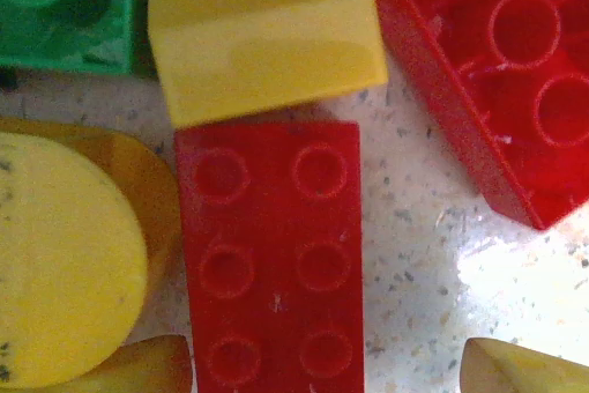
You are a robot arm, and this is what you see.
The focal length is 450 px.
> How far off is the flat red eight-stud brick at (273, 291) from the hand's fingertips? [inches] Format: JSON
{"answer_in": 0.9}
